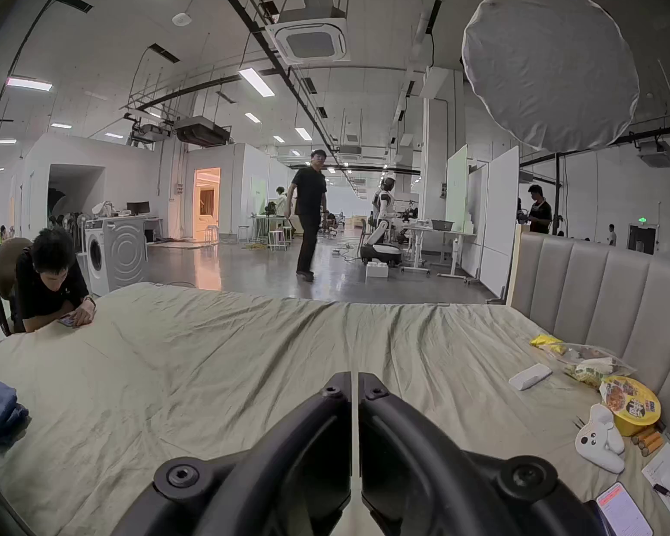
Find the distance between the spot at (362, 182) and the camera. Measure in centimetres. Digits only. 687.1
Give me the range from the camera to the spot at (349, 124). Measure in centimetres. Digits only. 702.1
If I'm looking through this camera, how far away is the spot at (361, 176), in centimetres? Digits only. 687.0
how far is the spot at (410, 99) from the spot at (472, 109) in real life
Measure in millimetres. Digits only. 1760
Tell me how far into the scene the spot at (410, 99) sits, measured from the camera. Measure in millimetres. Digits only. 5555
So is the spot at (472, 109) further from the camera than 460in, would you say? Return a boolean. false
